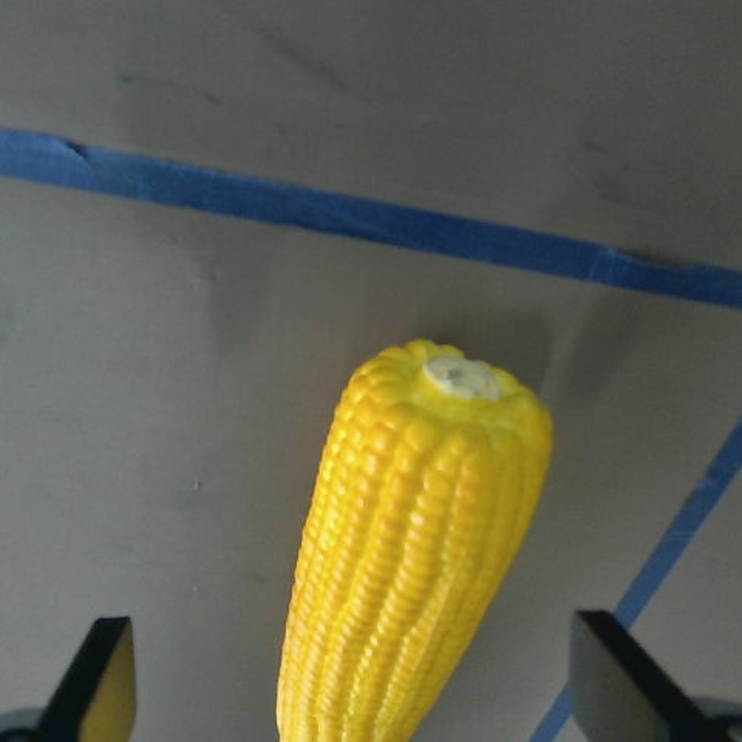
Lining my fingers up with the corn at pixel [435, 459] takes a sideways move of 1.8cm to the right.
